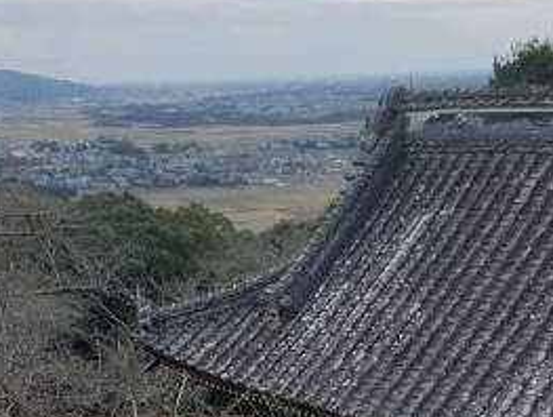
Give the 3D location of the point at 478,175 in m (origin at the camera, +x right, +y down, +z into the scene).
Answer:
(2.94, -0.45, 14.68)

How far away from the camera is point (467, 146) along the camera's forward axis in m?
15.3

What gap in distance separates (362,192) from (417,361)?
13.1 feet

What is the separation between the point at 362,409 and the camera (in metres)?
11.4

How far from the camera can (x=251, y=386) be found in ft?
40.5

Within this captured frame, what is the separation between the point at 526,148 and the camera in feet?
47.7

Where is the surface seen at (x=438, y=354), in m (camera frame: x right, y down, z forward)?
(1.96, 1.78, 11.86)

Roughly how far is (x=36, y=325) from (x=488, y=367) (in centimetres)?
1881

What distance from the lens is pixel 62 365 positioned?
24072 mm

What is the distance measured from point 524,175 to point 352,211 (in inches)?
100

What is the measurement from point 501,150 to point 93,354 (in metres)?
22.7

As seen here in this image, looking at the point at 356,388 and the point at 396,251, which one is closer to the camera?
the point at 356,388

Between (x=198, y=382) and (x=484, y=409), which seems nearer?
(x=484, y=409)

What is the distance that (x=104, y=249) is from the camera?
36.8 meters

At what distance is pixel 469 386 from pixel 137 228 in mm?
28444

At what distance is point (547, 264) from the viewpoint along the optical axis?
12.5 m

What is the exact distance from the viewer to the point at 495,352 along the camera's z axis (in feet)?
37.9

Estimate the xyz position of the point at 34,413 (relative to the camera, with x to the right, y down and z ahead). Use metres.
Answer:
(-4.56, 3.85, 17.81)

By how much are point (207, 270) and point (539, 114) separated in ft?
82.8

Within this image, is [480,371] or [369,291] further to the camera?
[369,291]

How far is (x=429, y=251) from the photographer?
45.1ft
